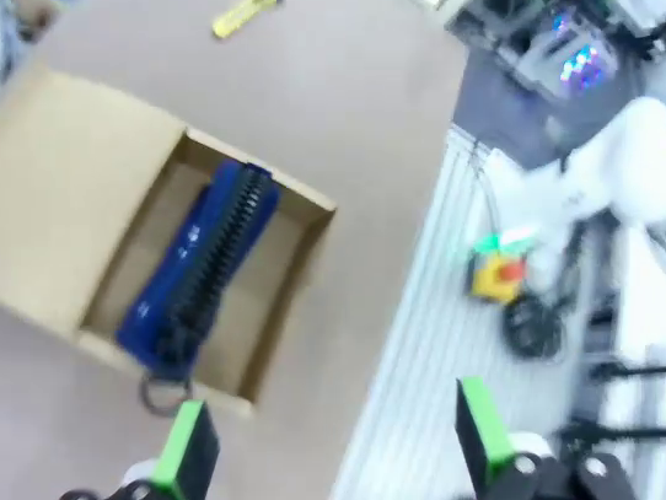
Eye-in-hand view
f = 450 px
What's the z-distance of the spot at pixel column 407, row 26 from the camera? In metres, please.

0.73

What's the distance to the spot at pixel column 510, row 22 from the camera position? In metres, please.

2.17

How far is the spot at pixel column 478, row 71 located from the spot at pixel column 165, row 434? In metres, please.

2.40

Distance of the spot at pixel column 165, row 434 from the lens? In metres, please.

0.42

